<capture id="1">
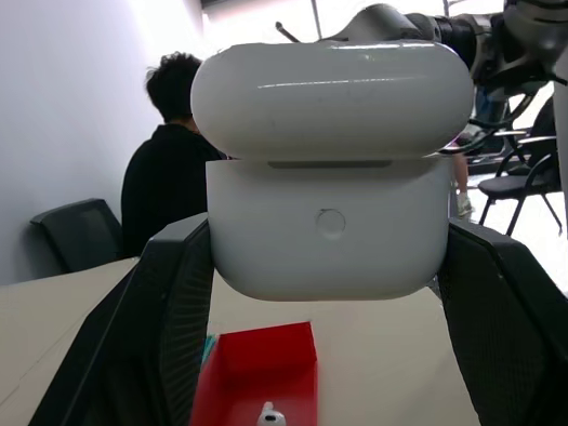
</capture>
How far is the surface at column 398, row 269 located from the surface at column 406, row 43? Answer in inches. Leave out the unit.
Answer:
1.7
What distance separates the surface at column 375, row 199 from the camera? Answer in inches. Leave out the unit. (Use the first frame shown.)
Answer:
3.4
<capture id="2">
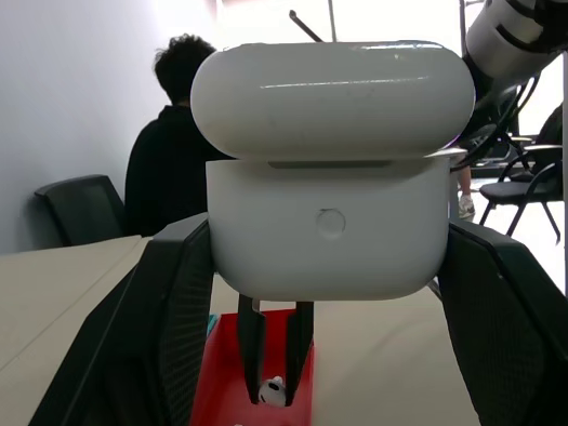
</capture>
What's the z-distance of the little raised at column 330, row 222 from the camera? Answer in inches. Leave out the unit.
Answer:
3.4
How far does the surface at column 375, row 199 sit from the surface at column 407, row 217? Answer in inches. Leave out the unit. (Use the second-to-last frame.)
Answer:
0.3
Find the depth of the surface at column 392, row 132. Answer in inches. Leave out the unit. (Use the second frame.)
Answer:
2.9
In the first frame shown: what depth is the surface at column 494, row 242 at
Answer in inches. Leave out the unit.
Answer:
3.0
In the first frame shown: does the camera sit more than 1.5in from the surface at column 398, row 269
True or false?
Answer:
True.
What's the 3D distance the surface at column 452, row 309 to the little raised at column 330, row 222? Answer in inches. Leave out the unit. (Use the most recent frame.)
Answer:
1.2
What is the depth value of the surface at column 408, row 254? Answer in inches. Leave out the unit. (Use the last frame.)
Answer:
3.3
